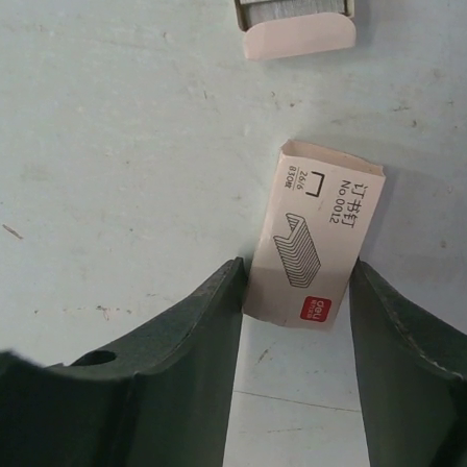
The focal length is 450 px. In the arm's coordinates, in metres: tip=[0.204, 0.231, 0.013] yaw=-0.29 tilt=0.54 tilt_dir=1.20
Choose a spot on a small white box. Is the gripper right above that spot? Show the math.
Small white box: at (327, 182)
Where the gripper would land: (294, 267)
Error right in the picture ≈ 0.008 m
Error up in the picture ≈ 0.033 m
Picture right, in the arm's axes = (cos(yaw), sin(yaw)) = (cos(-0.29), sin(-0.29)) = (0.958, -0.286)
Picture up, in the arm's axes = (-sin(yaw), cos(yaw)) = (0.286, 0.958)
Move = error right × picture right + error up × picture up = 0.008 × (0.958, -0.286) + 0.033 × (0.286, 0.958) = (0.017, 0.029) m
New position = tip + move = (0.204, 0.231) + (0.017, 0.029) = (0.221, 0.260) m
Length of the move = √(0.017² + 0.029²) = 0.034 m
Lined up (within 0.02 m)? 0.034 ≥ 0.02, so no
